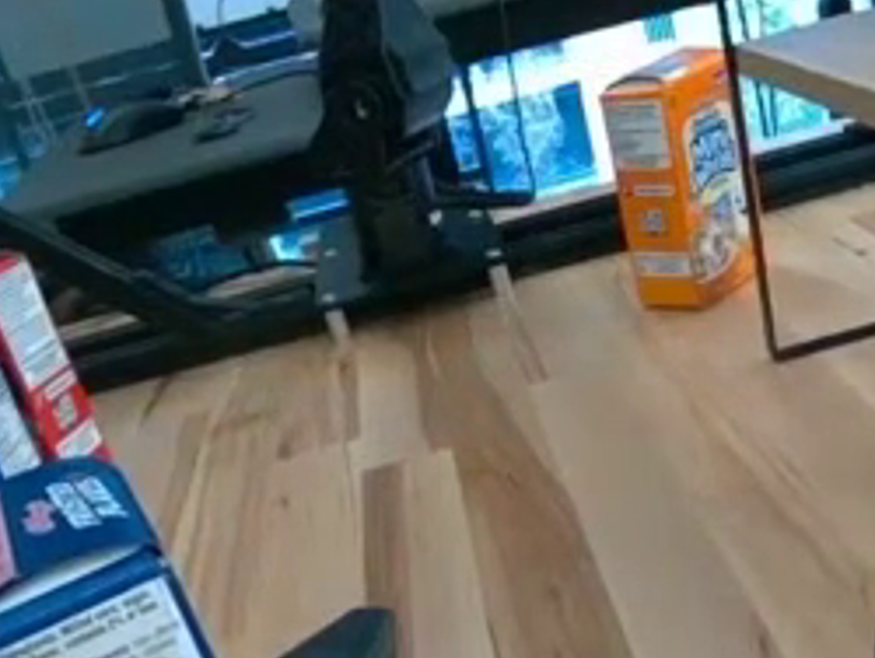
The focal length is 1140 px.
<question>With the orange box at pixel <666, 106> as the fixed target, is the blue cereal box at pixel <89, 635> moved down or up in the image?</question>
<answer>up</answer>
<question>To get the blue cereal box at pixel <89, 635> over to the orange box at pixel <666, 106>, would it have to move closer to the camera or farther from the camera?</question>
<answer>farther</answer>
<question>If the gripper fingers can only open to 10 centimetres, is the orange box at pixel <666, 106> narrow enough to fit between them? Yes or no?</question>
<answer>yes</answer>
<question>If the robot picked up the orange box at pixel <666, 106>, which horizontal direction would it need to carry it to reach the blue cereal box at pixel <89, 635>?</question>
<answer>left</answer>
